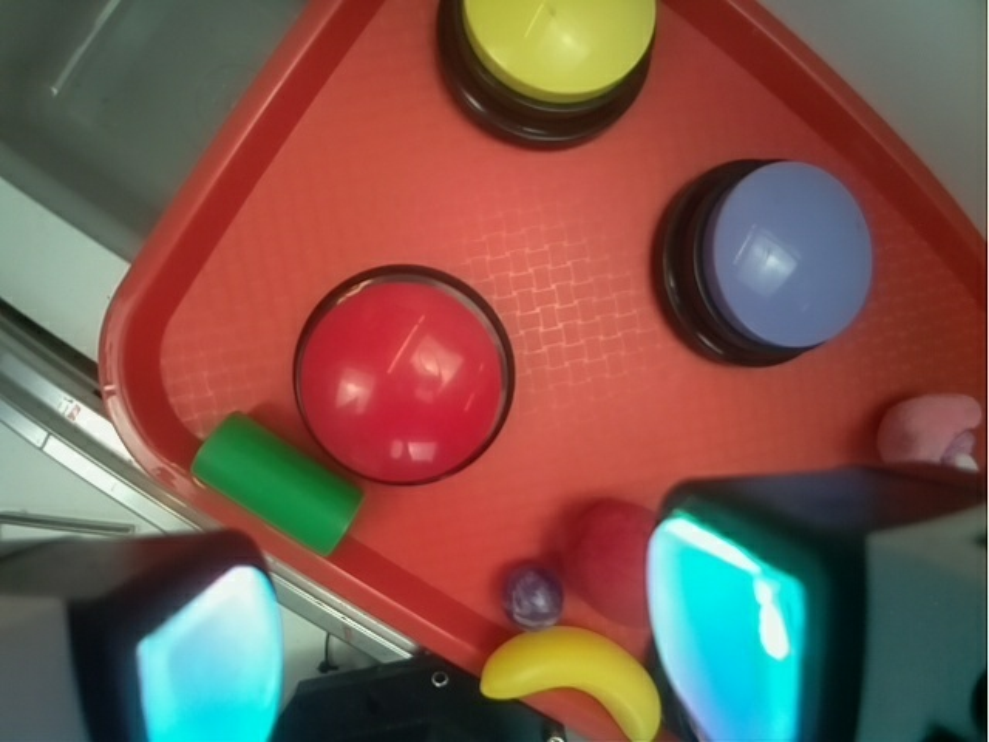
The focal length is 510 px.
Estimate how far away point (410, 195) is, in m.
0.20
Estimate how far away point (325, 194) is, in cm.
19.9
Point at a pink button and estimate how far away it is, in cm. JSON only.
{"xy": [404, 359], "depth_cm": 16.7}
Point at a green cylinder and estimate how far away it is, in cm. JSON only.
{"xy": [244, 462], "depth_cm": 18.0}
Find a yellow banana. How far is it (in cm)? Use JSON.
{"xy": [561, 656], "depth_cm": 19.7}
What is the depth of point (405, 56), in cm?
19.6
